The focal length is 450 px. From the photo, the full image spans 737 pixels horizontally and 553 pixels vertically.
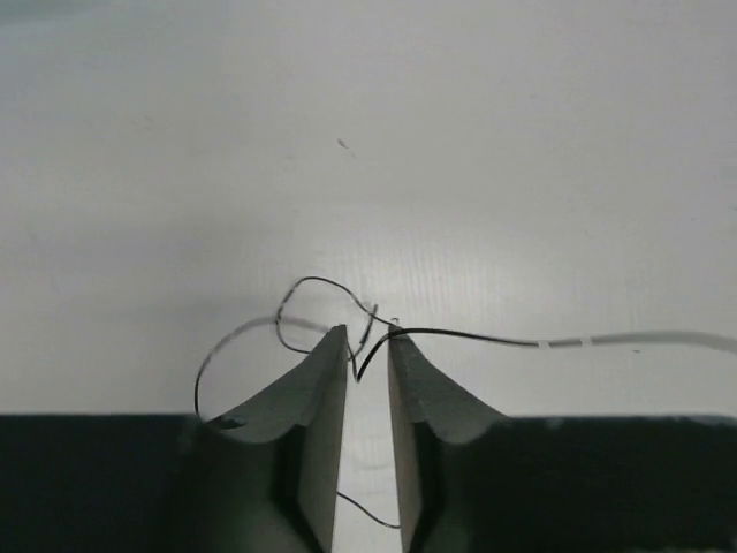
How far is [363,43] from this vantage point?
0.926 ft

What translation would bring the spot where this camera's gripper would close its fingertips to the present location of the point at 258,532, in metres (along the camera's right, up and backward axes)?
(-0.009, -0.009, 0.102)

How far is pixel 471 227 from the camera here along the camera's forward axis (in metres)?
0.29

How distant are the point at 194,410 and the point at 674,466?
0.27 m

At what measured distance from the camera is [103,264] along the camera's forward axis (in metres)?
0.26

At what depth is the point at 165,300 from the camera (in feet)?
0.87

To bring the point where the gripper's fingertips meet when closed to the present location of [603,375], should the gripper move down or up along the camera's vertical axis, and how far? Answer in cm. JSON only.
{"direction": "down", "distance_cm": 4.2}

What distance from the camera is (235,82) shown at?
0.27 meters

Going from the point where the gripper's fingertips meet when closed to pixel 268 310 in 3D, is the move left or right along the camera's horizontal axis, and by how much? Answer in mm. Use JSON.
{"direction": "left", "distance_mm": 52}

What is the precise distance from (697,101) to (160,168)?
373 mm

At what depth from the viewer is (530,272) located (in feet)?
0.97

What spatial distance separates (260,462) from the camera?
0.144 ft

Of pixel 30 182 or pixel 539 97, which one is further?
pixel 539 97

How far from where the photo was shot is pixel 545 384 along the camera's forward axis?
29.9 centimetres

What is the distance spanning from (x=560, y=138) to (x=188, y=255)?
255mm

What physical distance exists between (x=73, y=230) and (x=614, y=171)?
349 millimetres

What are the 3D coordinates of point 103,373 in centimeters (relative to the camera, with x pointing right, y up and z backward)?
(-14.7, -4.9, -26.2)

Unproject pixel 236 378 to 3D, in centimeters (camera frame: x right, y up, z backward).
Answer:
(-7.3, -5.4, -27.2)

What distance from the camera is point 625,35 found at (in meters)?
0.31

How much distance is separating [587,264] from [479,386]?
113mm

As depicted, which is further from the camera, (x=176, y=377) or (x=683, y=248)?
(x=683, y=248)

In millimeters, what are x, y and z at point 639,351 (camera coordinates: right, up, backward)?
(199, -44, -308)

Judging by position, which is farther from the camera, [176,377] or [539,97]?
[539,97]

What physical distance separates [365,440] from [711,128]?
0.33 meters

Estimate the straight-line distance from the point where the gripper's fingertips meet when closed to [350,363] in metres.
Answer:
0.14
